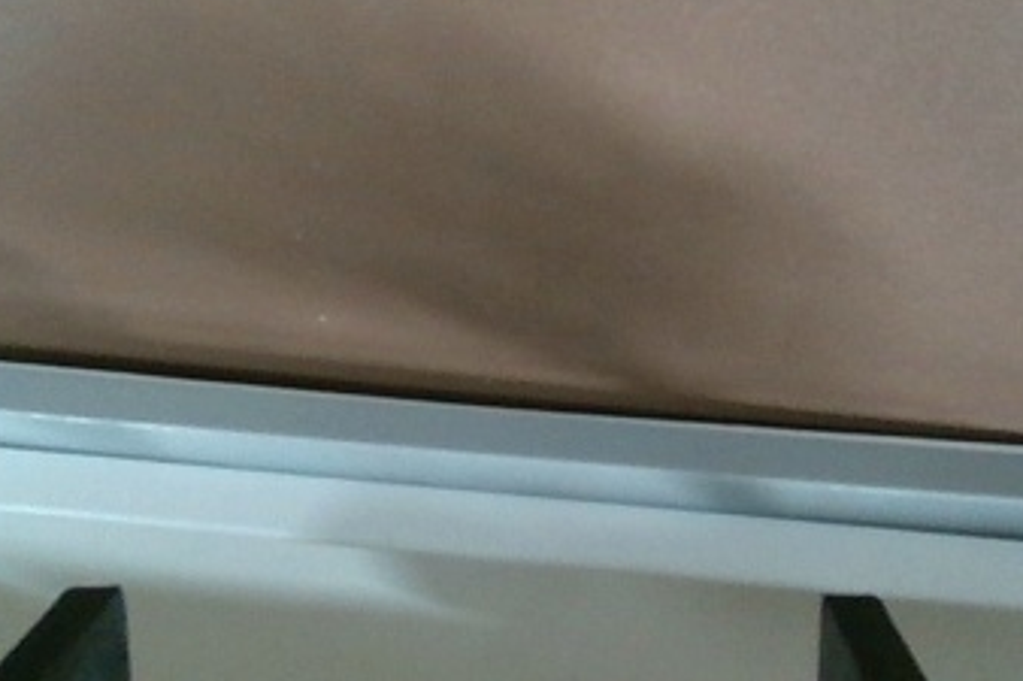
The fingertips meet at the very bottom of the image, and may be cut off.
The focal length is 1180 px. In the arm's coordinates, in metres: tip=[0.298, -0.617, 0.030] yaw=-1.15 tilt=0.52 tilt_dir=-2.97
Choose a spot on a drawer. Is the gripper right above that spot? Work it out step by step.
Drawer: pixel (482, 458)
Spot straight below the gripper: (492, 573)
Gap right in the picture: about -0.002 m
Gap up in the picture: about 0.012 m
Picture right, in the arm's axes = (cos(yaw), sin(yaw)) = (cos(-1.15), sin(-1.15)) = (0.408, -0.913)
Picture up, in the arm's axes = (-sin(yaw), cos(yaw)) = (0.913, 0.408)
Move = gap right * picture right + gap up * picture up = -0.002 * (0.408, -0.913) + 0.012 * (0.913, 0.408) = (0.010, 0.007) m
Goal = tip + move = (0.298, -0.617) + (0.010, 0.007) = (0.308, -0.610) m
Length of the move = sqrt(0.010^2 + 0.007^2) = 0.012 m
Lined up (within 0.02 m)? 0.012 < 0.02, so yes
